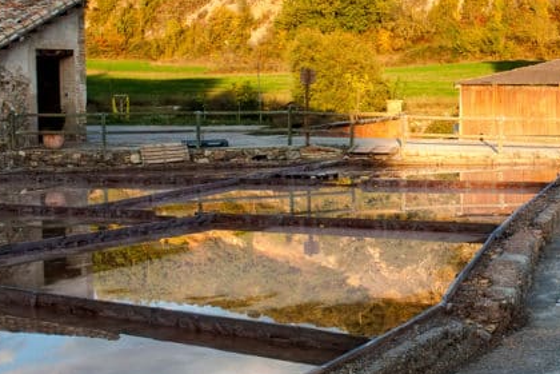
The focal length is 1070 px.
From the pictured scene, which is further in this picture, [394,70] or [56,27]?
[394,70]

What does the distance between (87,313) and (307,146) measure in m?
15.7

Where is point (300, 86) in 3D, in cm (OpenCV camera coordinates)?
(76, -363, 3845)

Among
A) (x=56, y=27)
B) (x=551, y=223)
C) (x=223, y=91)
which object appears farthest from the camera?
(x=223, y=91)

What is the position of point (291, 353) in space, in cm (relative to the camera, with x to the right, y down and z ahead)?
(9, 122, 790)

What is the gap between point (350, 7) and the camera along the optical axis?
60001 mm

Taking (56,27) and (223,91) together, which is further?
(223,91)

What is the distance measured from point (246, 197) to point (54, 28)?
10068 millimetres

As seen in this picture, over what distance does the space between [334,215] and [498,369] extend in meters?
8.64

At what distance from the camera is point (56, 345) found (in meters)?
8.47

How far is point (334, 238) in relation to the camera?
45.5 ft

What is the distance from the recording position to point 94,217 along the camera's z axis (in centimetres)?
1599

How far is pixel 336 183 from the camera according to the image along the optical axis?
804 inches

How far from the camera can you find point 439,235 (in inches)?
530

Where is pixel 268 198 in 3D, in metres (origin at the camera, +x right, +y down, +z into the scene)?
(-0.18, 0.19, 18.41)

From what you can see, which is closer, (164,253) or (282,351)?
(282,351)

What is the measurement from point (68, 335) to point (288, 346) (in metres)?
1.92

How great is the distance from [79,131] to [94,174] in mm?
4372

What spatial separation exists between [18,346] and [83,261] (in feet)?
14.6

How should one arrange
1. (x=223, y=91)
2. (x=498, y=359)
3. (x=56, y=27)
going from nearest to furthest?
(x=498, y=359), (x=56, y=27), (x=223, y=91)

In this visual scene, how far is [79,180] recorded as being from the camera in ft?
72.9

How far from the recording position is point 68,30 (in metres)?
27.2

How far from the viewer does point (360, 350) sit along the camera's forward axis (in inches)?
253
